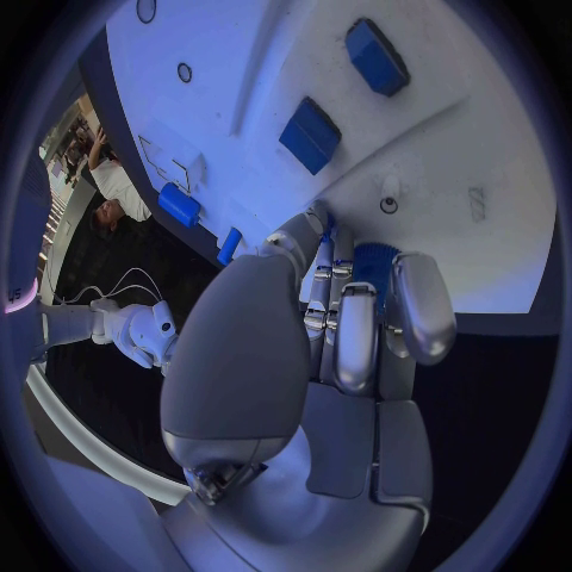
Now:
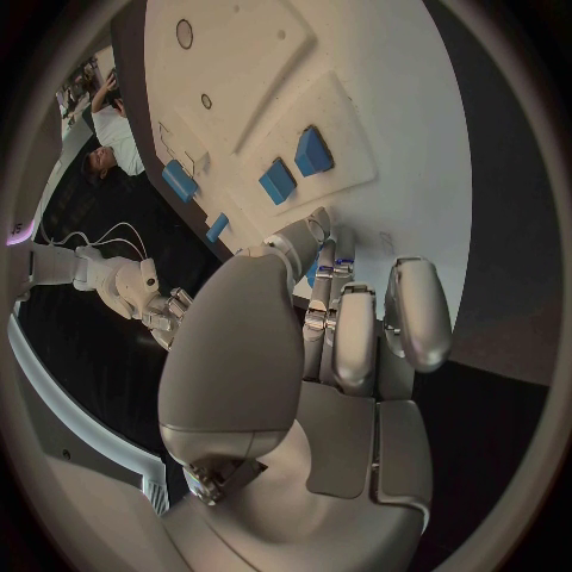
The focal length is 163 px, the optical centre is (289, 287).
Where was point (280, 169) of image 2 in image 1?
[312, 116]
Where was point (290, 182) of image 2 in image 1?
[330, 134]
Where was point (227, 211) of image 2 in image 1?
[237, 224]
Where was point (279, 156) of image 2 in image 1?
[306, 96]
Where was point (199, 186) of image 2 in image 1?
[201, 205]
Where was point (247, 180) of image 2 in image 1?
[258, 164]
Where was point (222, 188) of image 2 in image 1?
[227, 196]
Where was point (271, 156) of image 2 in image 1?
[292, 103]
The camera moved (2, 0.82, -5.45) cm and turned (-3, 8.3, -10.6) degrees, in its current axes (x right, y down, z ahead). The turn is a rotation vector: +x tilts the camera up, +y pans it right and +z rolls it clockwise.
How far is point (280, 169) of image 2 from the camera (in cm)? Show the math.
In image 1: (312, 116)
Lens distortion: too large to triangulate
Depth by eye ~ 10.7 cm
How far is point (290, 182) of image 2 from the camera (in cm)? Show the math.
In image 1: (330, 134)
Lens distortion: too large to triangulate
Depth by eye ~ 11.3 cm
